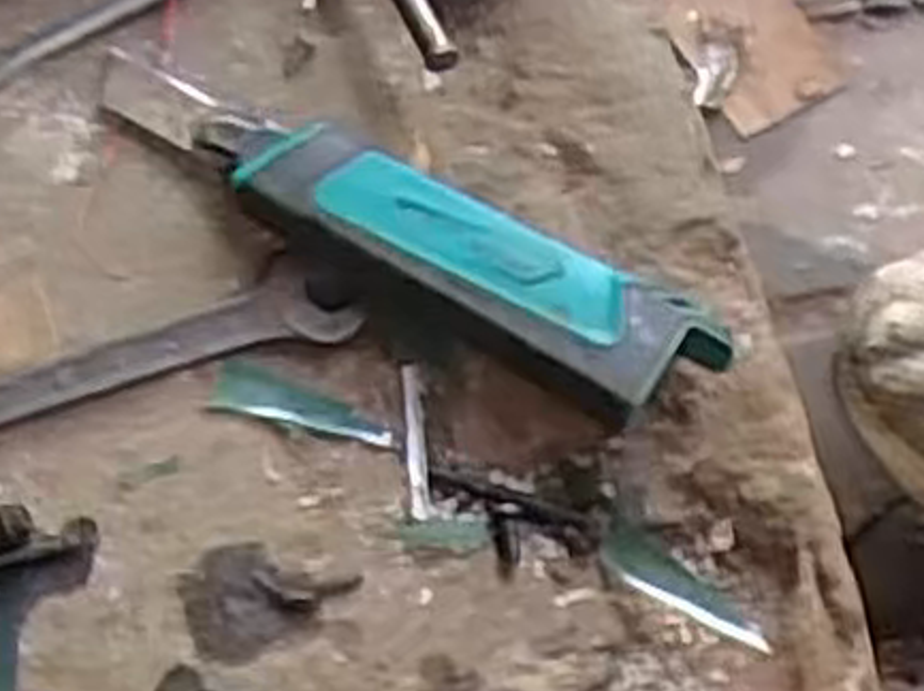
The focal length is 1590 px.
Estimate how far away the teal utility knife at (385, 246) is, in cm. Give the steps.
Edge pixels: (109, 69), (728, 369)
Real size parallel to the image plane ≈ 18.0 cm
Size in pixels = √((728 − 109)² + (369 − 69)²) = 688 px
Depth = focal length × real size / size in pixels = 1590 × 18.0 / 688 = 41.6 cm
